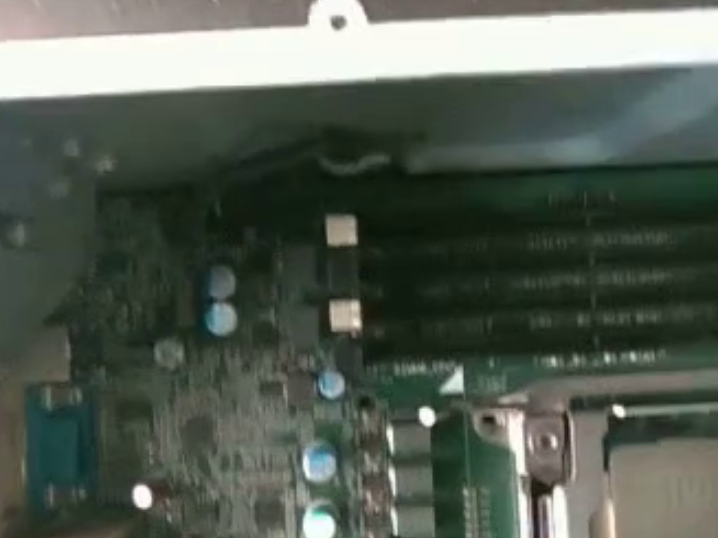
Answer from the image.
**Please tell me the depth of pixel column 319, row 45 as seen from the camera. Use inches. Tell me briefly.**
Around 3.1 inches.

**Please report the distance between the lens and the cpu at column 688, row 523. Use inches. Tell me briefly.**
About 8.5 inches.

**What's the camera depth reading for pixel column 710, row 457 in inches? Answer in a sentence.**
It's about 8.5 inches away.

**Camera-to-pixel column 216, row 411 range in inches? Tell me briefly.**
Estimated at 8.9 inches.

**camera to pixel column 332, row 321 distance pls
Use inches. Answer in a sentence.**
I'd say 8.1 inches.

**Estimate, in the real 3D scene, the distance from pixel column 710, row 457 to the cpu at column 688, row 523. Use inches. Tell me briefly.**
0.7 inches

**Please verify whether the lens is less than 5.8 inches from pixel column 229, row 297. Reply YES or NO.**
NO

